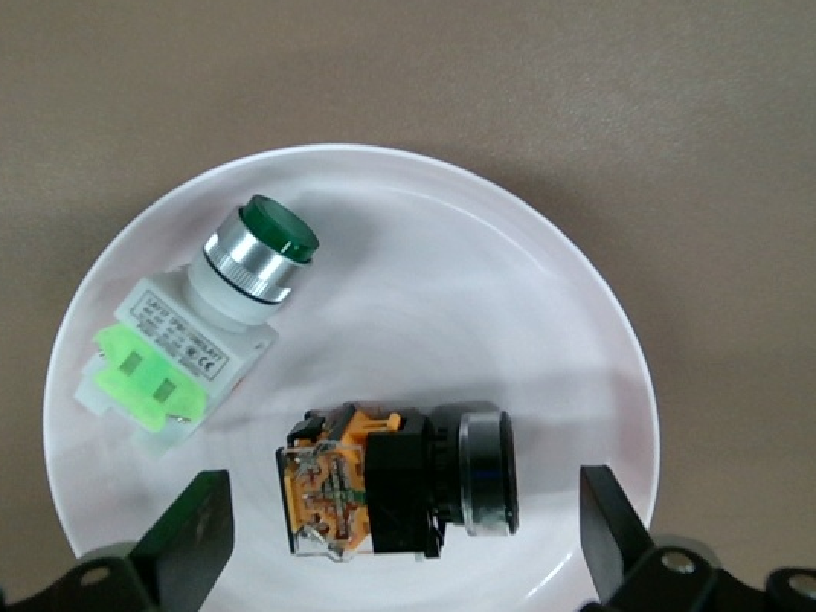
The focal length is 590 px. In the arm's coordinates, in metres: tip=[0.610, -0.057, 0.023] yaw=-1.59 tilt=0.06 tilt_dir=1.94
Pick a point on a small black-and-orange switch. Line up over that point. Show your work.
Small black-and-orange switch: pixel (398, 481)
Going straight down, the gripper lands at: (405, 478)
Gap right in the image ≈ -0.001 m
Gap up in the image ≈ -0.002 m
Image right, in the arm's axes = (cos(yaw), sin(yaw)) = (cos(-1.59), sin(-1.59)) = (-0.019, -1.000)
Image up, in the arm's axes = (-sin(yaw), cos(yaw)) = (1.000, -0.019)
Move = gap right · image right + gap up · image up = -0.001 · (-0.019, -1.000) + (-0.002) · (1.000, -0.019) = (-0.002, 0.001) m
New position = tip + move = (0.610, -0.057) + (-0.002, 0.001) = (0.608, -0.056) m
Distance to move = √((-0.002)² + 0.001²) = 0.002 m
Already lined up (within 0.02 m)? 0.002 < 0.02, so yes
